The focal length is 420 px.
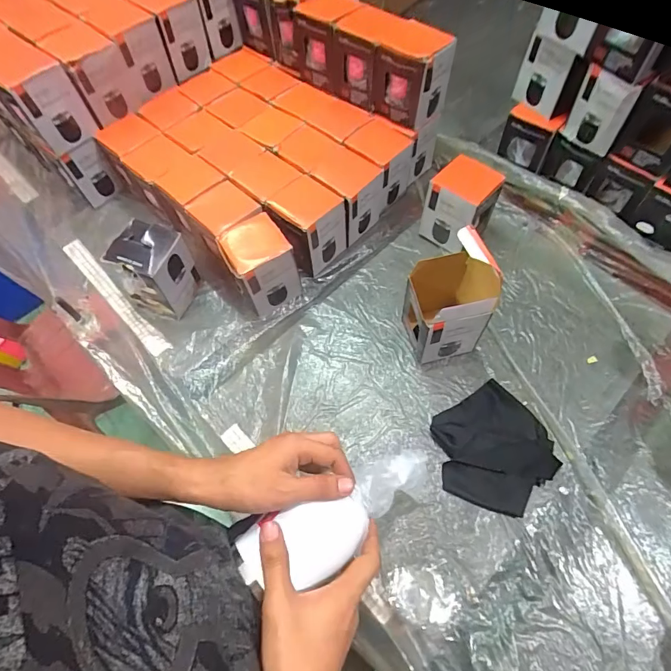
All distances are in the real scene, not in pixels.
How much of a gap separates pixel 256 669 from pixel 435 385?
43.8 cm

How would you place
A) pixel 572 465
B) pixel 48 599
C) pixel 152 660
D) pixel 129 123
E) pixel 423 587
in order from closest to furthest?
pixel 48 599 → pixel 152 660 → pixel 423 587 → pixel 572 465 → pixel 129 123

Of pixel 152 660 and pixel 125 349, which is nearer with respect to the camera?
pixel 152 660

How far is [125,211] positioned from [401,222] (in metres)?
0.57

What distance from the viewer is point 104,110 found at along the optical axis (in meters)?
0.81

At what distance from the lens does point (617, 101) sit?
619 millimetres

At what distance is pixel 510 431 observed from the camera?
1.920 ft

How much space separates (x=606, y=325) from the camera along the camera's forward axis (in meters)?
0.67

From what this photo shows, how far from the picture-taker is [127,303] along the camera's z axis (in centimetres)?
75.9

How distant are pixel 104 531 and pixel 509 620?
1.565 ft

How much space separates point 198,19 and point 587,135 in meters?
0.81

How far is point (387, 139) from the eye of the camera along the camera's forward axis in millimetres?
738

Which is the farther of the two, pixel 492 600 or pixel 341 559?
pixel 492 600

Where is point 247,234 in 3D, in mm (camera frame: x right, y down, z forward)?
(-135, -155, 647)

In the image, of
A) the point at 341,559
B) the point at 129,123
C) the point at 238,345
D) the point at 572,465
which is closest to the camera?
the point at 341,559

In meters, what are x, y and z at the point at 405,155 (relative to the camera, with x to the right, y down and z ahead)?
(0.125, -0.321, 0.747)

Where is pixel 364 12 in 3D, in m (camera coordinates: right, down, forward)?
(0.051, -0.574, 0.746)

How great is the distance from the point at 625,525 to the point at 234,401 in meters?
0.56

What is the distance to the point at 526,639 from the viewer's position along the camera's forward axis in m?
0.48

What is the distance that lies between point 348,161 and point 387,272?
0.694ft

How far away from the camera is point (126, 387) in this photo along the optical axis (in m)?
0.72

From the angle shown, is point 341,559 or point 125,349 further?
point 125,349

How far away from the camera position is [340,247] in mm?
760
